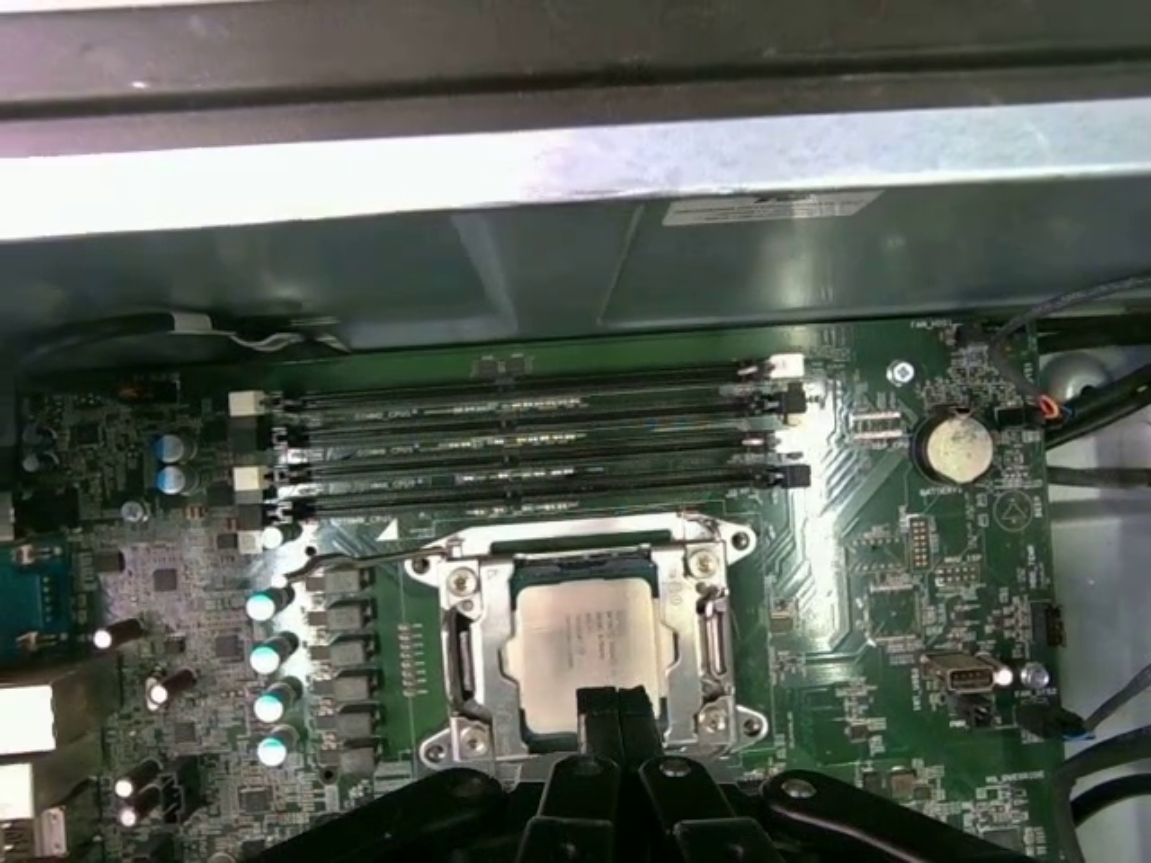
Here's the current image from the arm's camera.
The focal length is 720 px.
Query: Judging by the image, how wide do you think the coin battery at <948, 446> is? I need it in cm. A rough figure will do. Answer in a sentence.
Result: Edge to edge, the coin battery at <948, 446> spans 2cm.
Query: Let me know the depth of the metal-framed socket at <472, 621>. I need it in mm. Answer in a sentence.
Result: The camera is separated from the metal-framed socket at <472, 621> by 207mm.
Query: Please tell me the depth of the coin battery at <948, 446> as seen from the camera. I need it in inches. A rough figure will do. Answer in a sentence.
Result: The distance from the camera to the coin battery at <948, 446> is 8in.
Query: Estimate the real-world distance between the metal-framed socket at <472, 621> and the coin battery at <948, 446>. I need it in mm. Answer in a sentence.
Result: The Euclidean distance from the metal-framed socket at <472, 621> to the coin battery at <948, 446> measures 148mm.
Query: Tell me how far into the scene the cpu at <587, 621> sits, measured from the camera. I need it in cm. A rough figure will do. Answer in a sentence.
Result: Along the camera's viewing axis, the cpu at <587, 621> is 20cm out.
